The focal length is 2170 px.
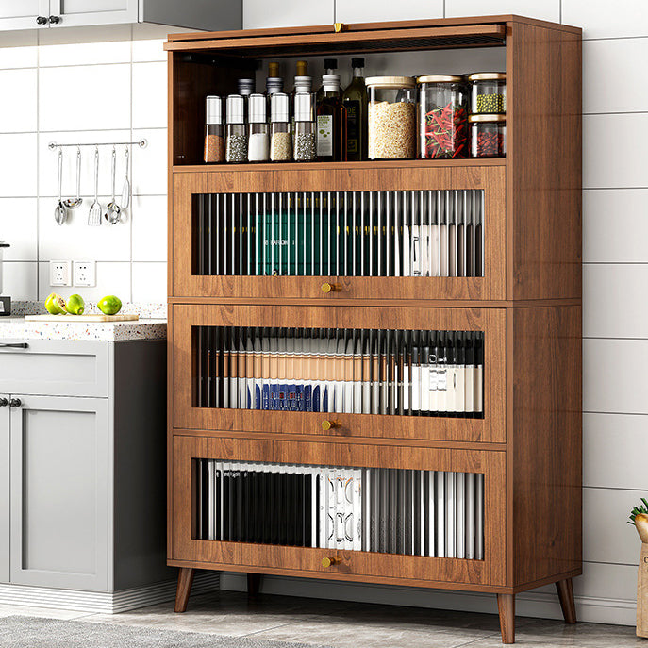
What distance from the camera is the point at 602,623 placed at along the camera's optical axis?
6.37m

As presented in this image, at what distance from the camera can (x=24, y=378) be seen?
653cm

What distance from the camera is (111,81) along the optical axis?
744cm

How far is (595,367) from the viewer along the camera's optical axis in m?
6.37

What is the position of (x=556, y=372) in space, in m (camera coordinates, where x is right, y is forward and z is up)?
(0.66, 6.16, -0.14)

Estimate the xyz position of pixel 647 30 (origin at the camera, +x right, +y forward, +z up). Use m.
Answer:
(0.93, 6.23, 0.84)

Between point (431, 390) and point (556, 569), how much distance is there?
650 millimetres

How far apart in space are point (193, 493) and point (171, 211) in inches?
33.1

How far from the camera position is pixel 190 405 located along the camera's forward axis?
21.0 feet

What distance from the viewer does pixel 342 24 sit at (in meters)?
6.10

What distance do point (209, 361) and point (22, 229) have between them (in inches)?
60.5

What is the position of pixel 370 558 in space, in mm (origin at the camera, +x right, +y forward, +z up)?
(130, 6094, -661)

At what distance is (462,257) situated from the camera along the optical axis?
5.92 m

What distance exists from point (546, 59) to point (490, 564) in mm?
1397

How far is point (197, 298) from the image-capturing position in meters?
6.41

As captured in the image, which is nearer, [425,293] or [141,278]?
[425,293]

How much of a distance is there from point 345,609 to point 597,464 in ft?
3.06

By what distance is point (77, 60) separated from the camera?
7.54 meters

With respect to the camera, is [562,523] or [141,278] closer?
[562,523]

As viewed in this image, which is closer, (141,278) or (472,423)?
(472,423)

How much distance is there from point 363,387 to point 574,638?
0.92 metres
